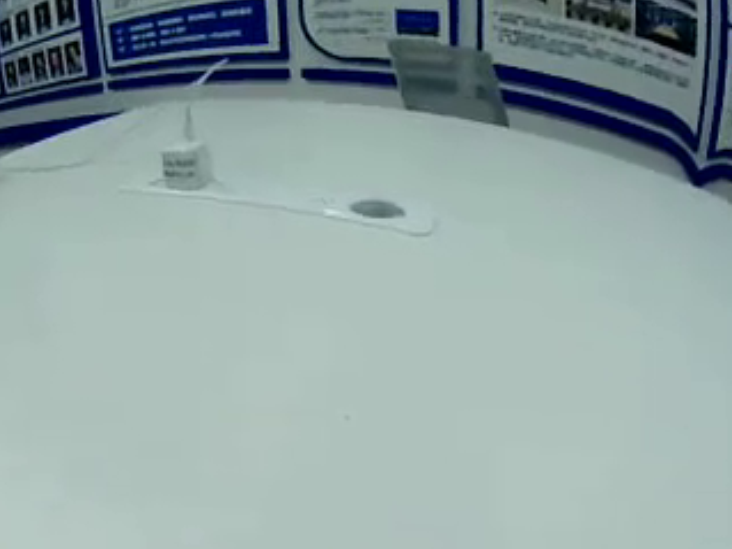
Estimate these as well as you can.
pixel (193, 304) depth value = 23.6 cm
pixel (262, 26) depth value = 204.8 cm
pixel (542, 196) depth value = 47.0 cm
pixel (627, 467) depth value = 16.2 cm
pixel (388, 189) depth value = 42.3 cm
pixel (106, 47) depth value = 232.4 cm
